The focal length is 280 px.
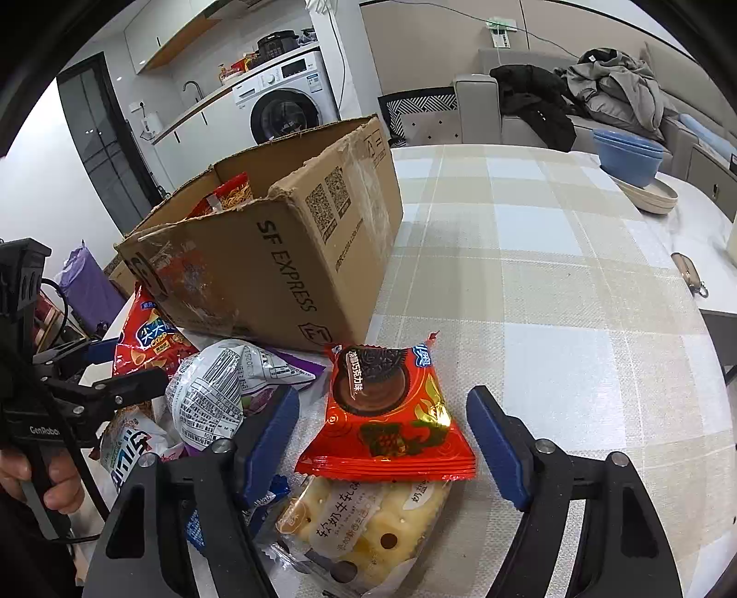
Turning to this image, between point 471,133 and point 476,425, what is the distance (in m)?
1.607

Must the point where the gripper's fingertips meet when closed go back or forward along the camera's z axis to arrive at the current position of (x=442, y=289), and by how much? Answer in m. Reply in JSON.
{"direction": "forward", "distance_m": 0.076}

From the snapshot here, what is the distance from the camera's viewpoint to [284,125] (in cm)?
178.4

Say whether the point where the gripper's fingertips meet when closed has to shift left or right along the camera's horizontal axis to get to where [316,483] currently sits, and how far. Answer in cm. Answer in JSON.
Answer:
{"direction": "left", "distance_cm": 3.3}

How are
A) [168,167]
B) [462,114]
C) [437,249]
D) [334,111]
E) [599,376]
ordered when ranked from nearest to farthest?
[599,376] < [437,249] < [462,114] < [334,111] < [168,167]

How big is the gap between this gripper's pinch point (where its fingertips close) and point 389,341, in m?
0.061

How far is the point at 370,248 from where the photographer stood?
0.188 m

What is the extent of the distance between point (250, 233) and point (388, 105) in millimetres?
2881

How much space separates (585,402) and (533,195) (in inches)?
9.88

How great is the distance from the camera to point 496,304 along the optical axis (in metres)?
0.186

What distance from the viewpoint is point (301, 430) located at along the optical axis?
0.509ft

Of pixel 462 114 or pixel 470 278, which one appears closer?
pixel 470 278

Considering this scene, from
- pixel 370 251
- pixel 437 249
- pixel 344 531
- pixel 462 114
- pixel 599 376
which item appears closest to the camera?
pixel 344 531

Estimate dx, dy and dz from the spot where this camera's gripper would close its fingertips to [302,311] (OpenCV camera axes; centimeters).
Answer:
(-4.4, -4.1, 2.1)

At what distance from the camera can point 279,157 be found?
24.2 centimetres

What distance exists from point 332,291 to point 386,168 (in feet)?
0.471

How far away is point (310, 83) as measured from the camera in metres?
1.429

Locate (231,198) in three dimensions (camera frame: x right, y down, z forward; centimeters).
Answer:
(-13.7, -11.0, 21.4)

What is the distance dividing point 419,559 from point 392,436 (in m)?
0.068

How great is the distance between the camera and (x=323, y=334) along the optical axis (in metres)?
0.164

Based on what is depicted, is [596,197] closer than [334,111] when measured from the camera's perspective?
Yes

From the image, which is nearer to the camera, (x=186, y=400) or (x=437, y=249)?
(x=186, y=400)

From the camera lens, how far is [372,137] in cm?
18.5

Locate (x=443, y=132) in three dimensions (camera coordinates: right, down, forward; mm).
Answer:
(590, -1800, 2250)

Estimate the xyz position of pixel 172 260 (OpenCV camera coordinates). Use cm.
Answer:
(-13.7, -3.8, 14.5)

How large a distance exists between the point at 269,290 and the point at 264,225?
0.043 m

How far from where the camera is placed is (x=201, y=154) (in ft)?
7.052
